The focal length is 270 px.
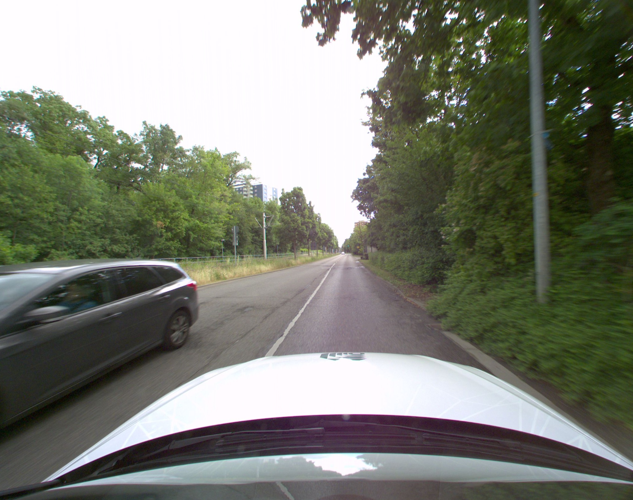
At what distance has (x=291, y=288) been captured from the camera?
11.6 meters

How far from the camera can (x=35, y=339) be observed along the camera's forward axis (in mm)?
2622

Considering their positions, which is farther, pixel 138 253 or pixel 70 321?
pixel 138 253

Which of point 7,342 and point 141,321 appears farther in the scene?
point 141,321

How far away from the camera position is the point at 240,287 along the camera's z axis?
12.4 meters

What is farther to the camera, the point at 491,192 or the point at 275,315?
the point at 275,315

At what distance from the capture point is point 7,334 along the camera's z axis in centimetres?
252

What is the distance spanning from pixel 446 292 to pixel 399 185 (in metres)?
6.02

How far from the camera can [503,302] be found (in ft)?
13.6

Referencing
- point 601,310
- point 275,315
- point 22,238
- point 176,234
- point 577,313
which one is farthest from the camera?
point 176,234

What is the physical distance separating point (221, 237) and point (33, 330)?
45.9 meters

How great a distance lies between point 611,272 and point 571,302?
0.54 meters

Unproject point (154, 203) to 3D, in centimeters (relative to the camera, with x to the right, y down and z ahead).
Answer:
(-1897, -539, 3388)

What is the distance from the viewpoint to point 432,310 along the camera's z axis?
623 cm

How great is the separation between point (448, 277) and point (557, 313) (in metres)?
3.18

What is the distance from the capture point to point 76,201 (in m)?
29.8

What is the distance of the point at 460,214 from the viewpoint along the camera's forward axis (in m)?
5.59

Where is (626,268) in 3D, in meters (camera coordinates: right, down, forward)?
(3.65, 0.22, 2.90)

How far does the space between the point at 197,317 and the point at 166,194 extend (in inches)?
1345

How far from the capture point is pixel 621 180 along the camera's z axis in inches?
182

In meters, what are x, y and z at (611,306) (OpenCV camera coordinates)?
(3.18, 0.60, 2.67)

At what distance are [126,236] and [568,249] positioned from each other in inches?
1670

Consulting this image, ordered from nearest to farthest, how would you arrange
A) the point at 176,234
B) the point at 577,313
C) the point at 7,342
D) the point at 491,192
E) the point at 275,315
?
the point at 7,342
the point at 577,313
the point at 491,192
the point at 275,315
the point at 176,234
